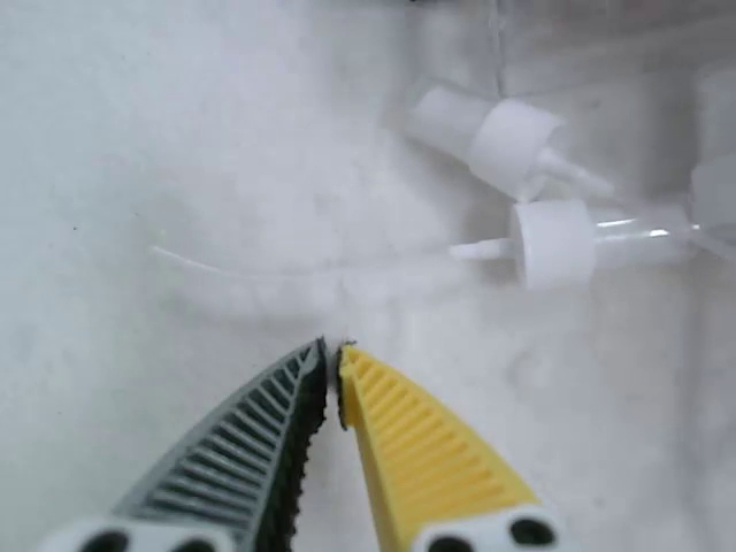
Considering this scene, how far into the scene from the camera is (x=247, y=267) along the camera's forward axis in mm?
179

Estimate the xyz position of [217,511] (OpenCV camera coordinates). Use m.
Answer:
(-0.023, 0.036, 0.080)

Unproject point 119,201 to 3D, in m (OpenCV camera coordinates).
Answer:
(-0.097, -0.030, 0.202)

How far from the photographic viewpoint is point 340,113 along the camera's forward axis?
175mm

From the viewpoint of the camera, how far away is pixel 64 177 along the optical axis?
0.21 m

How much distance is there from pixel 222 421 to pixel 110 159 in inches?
5.90

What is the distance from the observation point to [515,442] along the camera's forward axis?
14.3 centimetres

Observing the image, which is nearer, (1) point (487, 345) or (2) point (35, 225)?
(1) point (487, 345)

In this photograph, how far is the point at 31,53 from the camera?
0.24m

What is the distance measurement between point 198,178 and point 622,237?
143 mm

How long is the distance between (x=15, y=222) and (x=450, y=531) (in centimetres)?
22.7

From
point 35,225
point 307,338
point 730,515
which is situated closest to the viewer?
point 730,515

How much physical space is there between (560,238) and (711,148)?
0.05m

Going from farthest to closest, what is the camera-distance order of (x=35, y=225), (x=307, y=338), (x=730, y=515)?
(x=35, y=225) > (x=307, y=338) > (x=730, y=515)

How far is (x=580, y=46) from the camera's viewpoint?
151mm

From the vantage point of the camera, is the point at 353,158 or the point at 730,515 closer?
the point at 730,515

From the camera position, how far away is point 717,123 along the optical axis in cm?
13.7

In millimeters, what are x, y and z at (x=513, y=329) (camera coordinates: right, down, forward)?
(41, 15, 148)

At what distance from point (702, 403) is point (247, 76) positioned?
0.578ft

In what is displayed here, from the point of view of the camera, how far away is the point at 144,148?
20.2cm

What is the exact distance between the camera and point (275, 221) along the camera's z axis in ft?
0.58

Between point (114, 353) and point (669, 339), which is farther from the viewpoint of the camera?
point (114, 353)

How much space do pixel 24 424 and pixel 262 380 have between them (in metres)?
0.15
